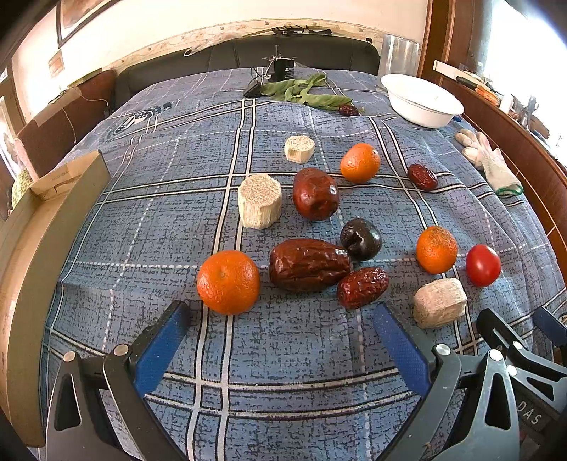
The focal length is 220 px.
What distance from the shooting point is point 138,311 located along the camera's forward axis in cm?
10.7

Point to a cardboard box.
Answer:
(53, 177)

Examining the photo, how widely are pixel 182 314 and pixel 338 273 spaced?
0.083 metres

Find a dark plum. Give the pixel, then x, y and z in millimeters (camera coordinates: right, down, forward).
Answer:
(360, 238), at (45, 0, 119)

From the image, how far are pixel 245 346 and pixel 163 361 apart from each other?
0.141ft

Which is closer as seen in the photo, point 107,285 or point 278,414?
point 278,414

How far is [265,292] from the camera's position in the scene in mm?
118

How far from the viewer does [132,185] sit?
0.583 feet

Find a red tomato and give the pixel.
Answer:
[483,265]

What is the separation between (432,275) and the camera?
0.121m

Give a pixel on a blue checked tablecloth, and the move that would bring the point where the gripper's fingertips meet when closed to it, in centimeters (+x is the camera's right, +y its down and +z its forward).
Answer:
[284,355], offset (0.1, 2.3, -3.3)

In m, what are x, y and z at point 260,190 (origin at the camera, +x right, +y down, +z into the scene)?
(-0.014, -0.031, 0.137)

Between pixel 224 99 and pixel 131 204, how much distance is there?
0.240 m

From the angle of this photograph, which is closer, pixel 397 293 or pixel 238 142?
pixel 397 293

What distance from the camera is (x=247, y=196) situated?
0.133m

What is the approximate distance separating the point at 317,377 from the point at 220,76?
624 mm

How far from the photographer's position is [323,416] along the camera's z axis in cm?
7.7

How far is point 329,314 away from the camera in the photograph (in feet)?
0.361

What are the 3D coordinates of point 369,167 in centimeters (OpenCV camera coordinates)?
(6.8, -5.6, 15.5)

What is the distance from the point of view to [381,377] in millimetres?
87

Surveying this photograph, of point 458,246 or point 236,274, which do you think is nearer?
point 236,274
